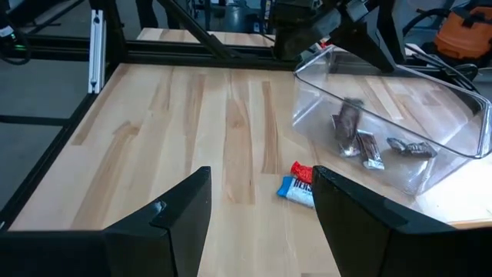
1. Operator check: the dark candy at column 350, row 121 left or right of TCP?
right
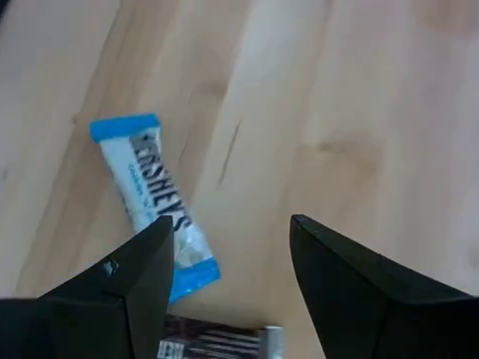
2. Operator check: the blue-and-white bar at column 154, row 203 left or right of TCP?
left
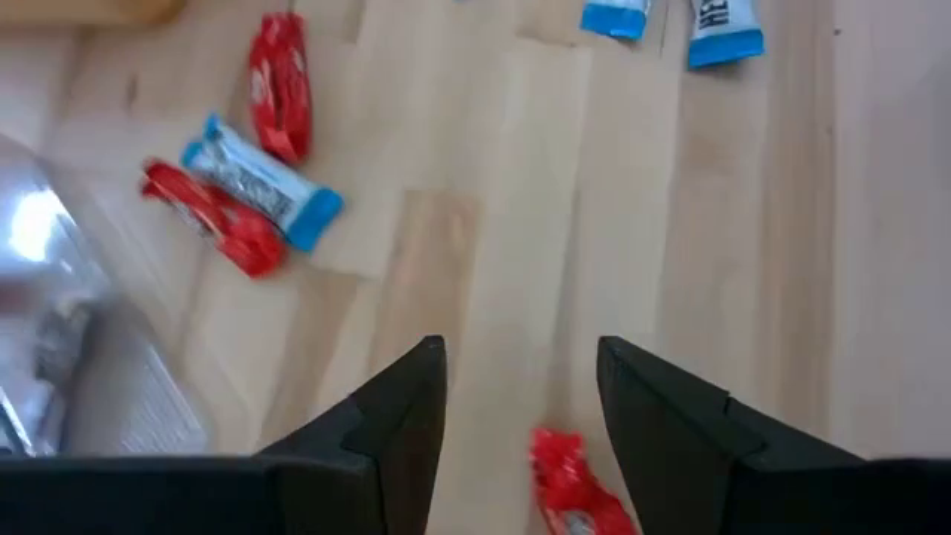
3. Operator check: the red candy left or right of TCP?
right
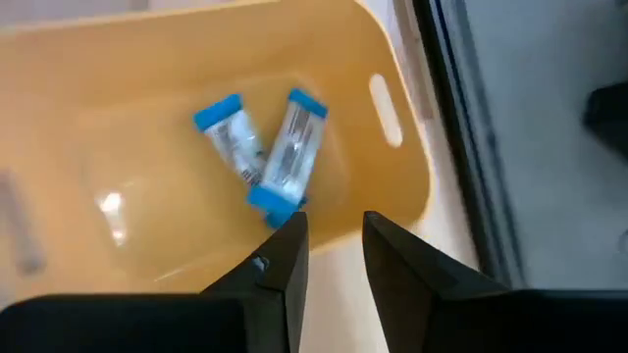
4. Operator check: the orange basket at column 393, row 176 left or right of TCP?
right
